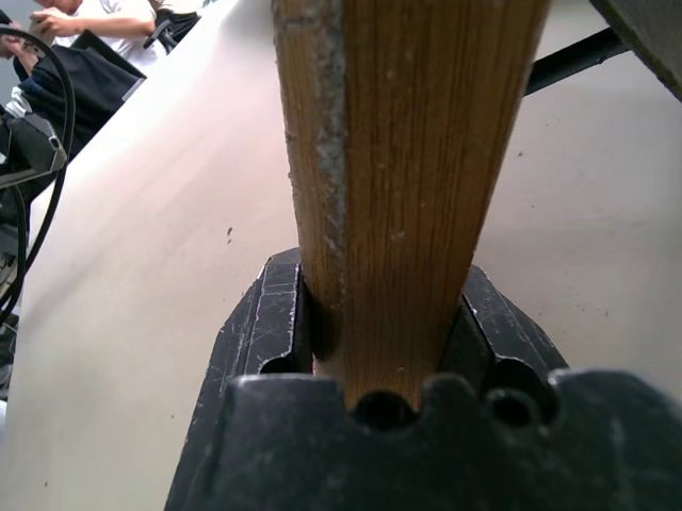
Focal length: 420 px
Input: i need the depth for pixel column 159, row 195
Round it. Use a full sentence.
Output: The depth at pixel column 159, row 195 is 33 centimeters.
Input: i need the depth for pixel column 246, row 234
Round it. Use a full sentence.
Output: The depth at pixel column 246, row 234 is 22 centimeters.
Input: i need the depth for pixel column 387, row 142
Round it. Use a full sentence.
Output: The depth at pixel column 387, row 142 is 6 centimeters.
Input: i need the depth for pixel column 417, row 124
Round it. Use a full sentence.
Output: The depth at pixel column 417, row 124 is 6 centimeters.
